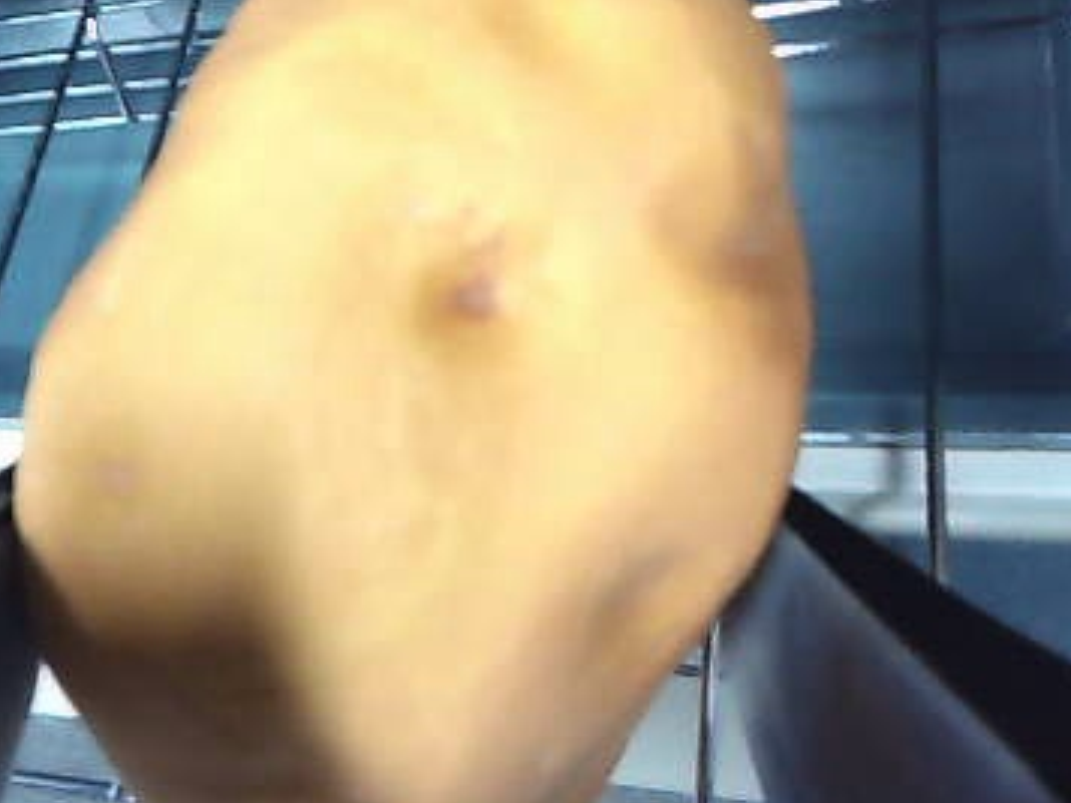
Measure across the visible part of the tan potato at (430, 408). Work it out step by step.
True size ≈ 5.2 cm
Endpoints: (122, 226), (733, 588)
Apparent size = √((733 - 122)² + (588 - 226)²) = 710 px
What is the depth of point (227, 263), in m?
0.093
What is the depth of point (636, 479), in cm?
9.0
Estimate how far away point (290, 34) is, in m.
0.100
